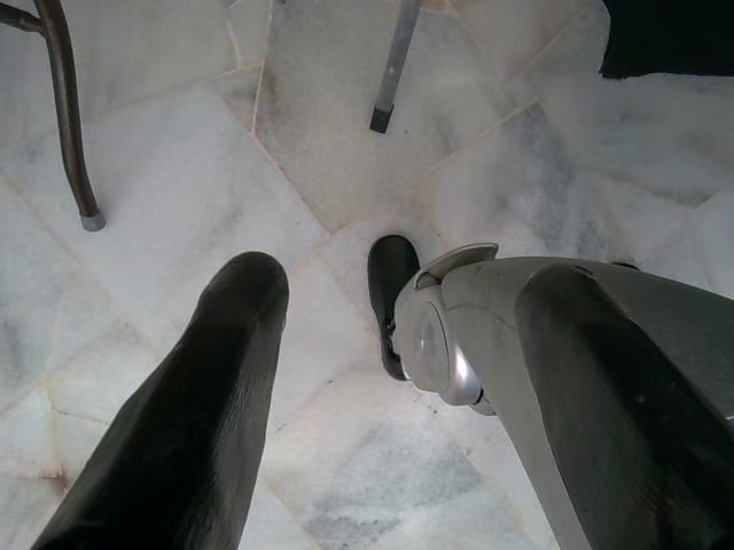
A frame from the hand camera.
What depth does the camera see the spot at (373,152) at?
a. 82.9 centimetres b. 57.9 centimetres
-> b. 57.9 centimetres
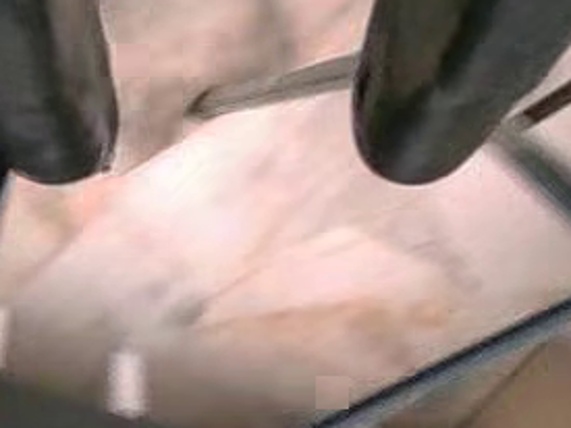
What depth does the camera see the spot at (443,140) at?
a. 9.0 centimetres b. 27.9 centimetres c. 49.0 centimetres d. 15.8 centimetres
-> a. 9.0 centimetres
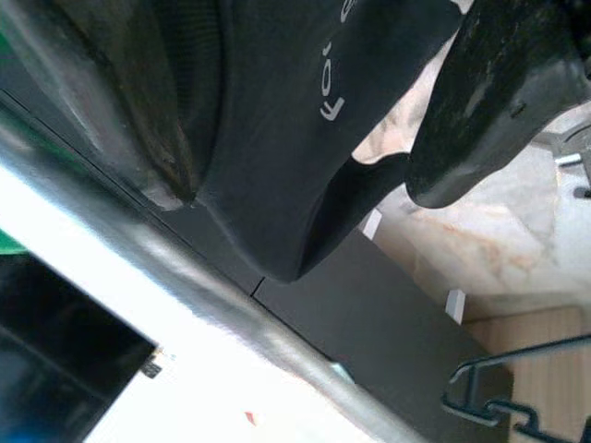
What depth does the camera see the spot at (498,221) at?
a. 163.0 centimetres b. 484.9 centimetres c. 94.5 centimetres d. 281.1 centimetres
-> c. 94.5 centimetres
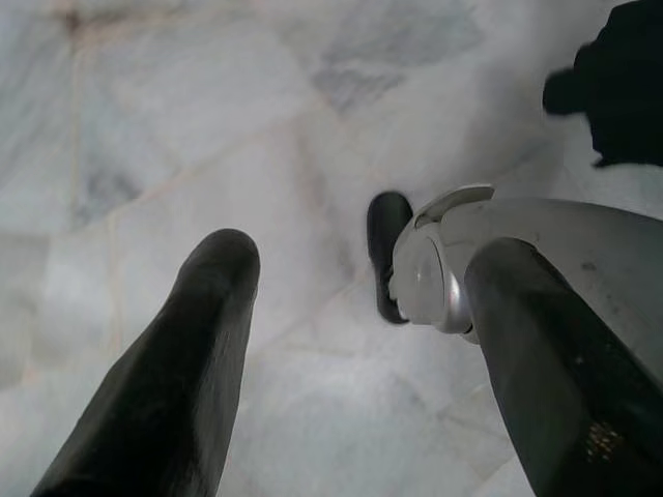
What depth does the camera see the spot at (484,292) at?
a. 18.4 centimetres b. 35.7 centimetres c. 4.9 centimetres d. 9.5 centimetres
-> d. 9.5 centimetres
